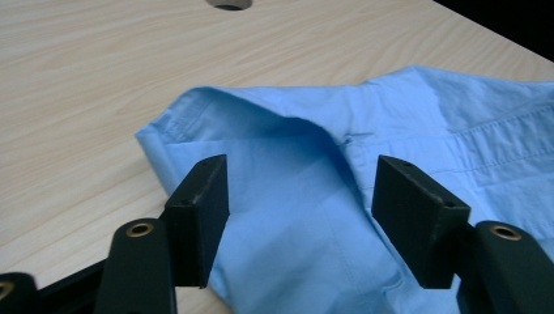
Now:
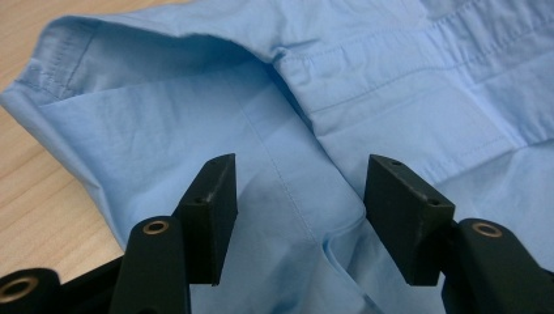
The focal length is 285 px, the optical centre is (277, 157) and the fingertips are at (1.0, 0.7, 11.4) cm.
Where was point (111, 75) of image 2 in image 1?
[216, 130]
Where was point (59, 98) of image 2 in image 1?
[175, 141]
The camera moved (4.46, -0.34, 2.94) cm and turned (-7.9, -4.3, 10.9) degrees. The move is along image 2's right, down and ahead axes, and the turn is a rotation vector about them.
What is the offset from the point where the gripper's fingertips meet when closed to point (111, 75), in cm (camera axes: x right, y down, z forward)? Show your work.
Same point in image 1: (216, 130)
Lens distortion: small
Corrected for the turn = (216, 130) rotated by (7.9, 4.3, -10.9) degrees = (229, 101)
Disparity in x = 229 − 111 = 118 px
Pixels from centre = 229 − 277 = -48 px
Depth = (focal length × move right − pixels from centre × move ahead) ÷ disparity = (285 × 4.46 − (-48) × 2.94) ÷ 118 = (1271.1 − (-141.12)) ÷ 118 = 1412.22 ÷ 118 = 12.0 cm
Right of the camera = (x − centre x) × depth ÷ focal length = (111 − 277) × 12.0 ÷ 285 = -7.0 cm
Down from the camera = (y − centre y) × depth ÷ focal length = (75 − 157) × 12.0 ÷ 285 = -3.5 cm
From the fingertips = (right, down, depth) − fingertips = (-7.0, -3.5, 12.0) − (1.0, 0.7, 11.4) = (-8.0, -4.2, 0.6) cm
Between the fingers? no
